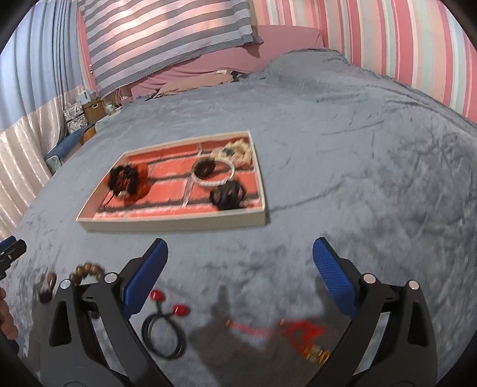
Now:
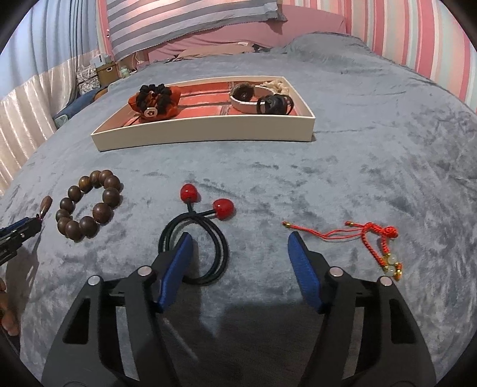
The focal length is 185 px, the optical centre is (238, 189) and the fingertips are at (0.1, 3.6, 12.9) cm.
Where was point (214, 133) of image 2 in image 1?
[177, 227]
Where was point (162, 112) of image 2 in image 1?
[134, 193]
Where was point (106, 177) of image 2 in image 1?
[96, 272]
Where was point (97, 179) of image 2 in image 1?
[90, 270]
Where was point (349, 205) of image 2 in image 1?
[285, 302]
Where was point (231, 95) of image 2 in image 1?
[193, 171]
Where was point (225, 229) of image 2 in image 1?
[183, 324]
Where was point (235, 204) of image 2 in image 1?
[189, 305]
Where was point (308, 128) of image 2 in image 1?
[259, 217]
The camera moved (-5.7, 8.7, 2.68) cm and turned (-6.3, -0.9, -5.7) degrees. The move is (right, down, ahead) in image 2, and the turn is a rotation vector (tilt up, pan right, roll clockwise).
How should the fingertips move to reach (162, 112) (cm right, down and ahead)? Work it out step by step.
Same point in image 1: (134, 193)
Lens distortion: too large to triangulate
Depth by eye ≈ 27.6 cm
Right of the camera ≈ -12.9 cm
Down from the camera ≈ -13.1 cm
Offset = (right, down, depth) - fingertips = (-12.9, -13.1, 27.6) - (0.1, 3.6, 12.9) = (-13.0, -16.7, 14.7) cm
Between the fingers? no
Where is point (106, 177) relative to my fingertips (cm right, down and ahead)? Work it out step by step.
Same point in image 1: (96, 272)
Lens distortion: too large to triangulate
Depth by eye ≈ 16.2 cm
Right of the camera ≈ -14.2 cm
Down from the camera ≈ -1.2 cm
Offset = (right, down, depth) - fingertips = (-14.2, -1.2, 16.2) - (0.1, 3.6, 12.9) = (-14.3, -4.8, 3.3) cm
Between the fingers? no
